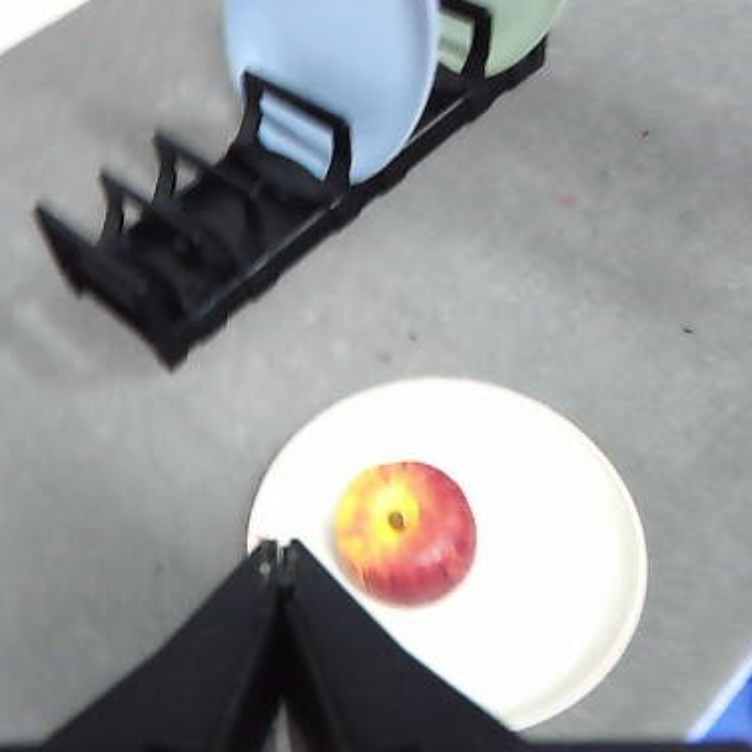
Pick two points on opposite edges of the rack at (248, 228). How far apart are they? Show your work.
Physical size ≈ 13.0 cm
Edge pixels: (241, 84), (351, 218)
Apparent size = sqrt((351 - 241)^2 + (218 - 84)^2) = 173 px
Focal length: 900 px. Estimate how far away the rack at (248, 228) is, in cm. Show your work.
Distance from the camera = focal length * physical size / apparent size = 900 * 13.0 / 173 = 67.6 cm
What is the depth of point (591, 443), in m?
0.492
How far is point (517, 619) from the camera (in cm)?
45.5
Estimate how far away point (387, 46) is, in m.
0.589
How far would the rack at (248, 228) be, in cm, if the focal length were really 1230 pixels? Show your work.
Distance from the camera = focal length * physical size / apparent size = 1230 * 13.0 / 173 = 92.4 cm
